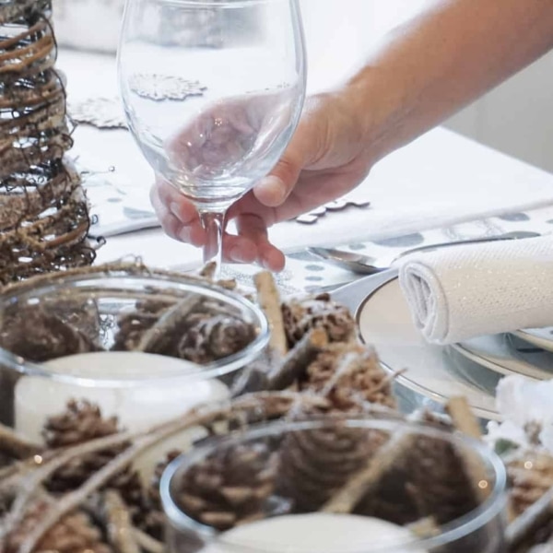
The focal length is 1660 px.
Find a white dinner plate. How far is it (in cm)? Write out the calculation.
Pixel: (421, 354)
Endpoints: (362, 304), (497, 418)
Apparent span = sqrt((497 - 362)**2 + (418 - 304)**2) = 177 px
Real span ~ 9.8 cm
Distance = focal length * real span / apparent span = 1660 * 9.8 / 177 = 91.9 cm
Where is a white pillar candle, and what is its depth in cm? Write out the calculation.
Pixel: (118, 397)
Endpoints: (15, 394), (229, 394)
Apparent span = 229 - 15 = 214 px
Real span ~ 7.0 cm
Distance = focal length * real span / apparent span = 1660 * 7.0 / 214 = 54.3 cm
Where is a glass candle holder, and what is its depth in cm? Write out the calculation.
Pixel: (337, 490)
Endpoints: (160, 493), (503, 488)
Apparent span = sqrt((503 - 160)**2 + (493 - 488)**2) = 343 px
Real span ~ 10.3 cm
Distance = focal length * real span / apparent span = 1660 * 10.3 / 343 = 49.8 cm
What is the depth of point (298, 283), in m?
1.11
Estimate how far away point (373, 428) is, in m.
0.51
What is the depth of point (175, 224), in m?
1.16
